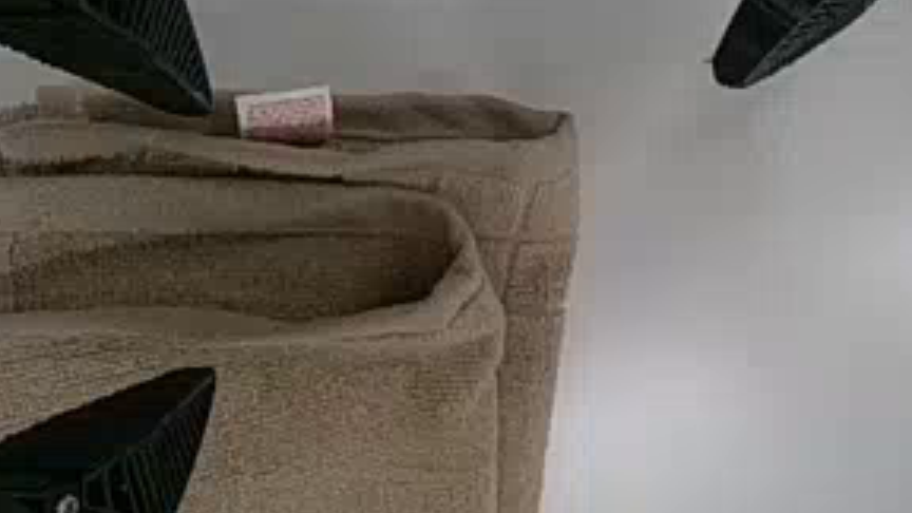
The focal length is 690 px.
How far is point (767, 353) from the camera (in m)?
0.363
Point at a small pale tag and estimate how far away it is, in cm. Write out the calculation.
Pixel: (280, 118)
Edge pixels: (238, 124), (329, 114)
Apparent span = sqrt((329 - 238)^2 + (124 - 114)^2) = 92 px
Real span ≈ 2.8 cm
Distance from the camera = focal length * real span / apparent span = 690 * 2.8 / 92 = 21.0 cm
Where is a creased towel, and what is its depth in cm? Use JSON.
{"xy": [77, 156], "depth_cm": 19.6}
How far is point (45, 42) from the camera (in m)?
0.140
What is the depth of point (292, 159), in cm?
21.5
